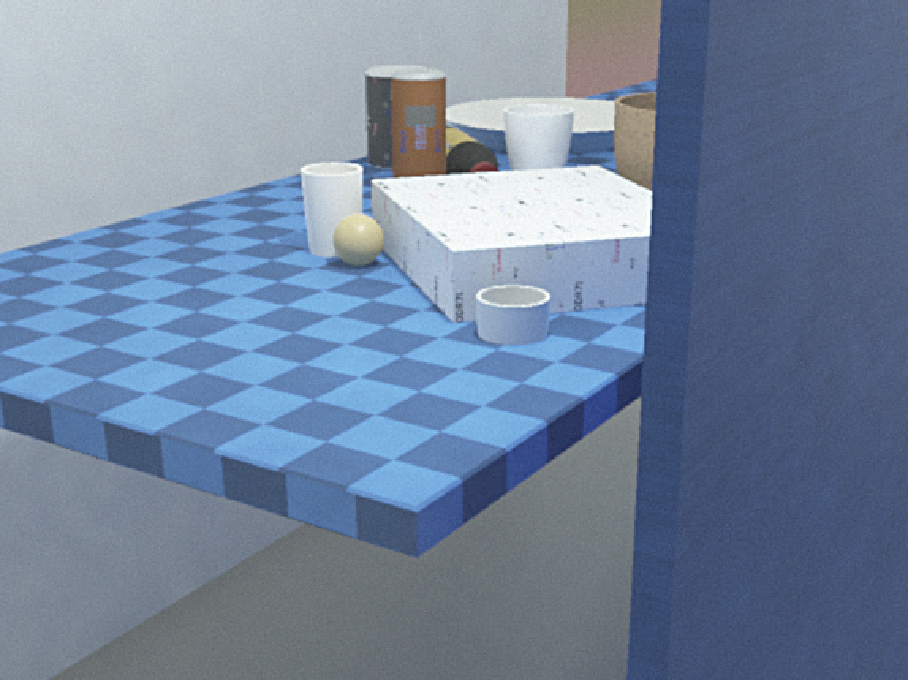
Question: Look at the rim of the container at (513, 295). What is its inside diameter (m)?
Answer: 0.05

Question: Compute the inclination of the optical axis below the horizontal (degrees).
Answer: 19

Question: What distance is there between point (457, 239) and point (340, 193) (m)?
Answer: 0.18

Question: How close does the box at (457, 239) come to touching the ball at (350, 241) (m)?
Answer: 0.01

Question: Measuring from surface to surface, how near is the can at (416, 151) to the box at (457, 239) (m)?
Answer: 0.08

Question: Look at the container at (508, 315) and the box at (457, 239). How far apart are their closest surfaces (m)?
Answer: 0.01

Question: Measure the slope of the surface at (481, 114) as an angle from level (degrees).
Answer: 36

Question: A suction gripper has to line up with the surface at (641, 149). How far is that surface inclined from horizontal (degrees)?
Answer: 86

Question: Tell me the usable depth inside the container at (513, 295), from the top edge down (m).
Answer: 0.02

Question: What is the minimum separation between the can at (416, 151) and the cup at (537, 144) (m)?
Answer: 0.07

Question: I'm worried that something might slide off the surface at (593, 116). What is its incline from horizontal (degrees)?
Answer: 35

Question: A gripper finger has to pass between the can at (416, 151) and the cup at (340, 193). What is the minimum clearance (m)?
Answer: 0.13

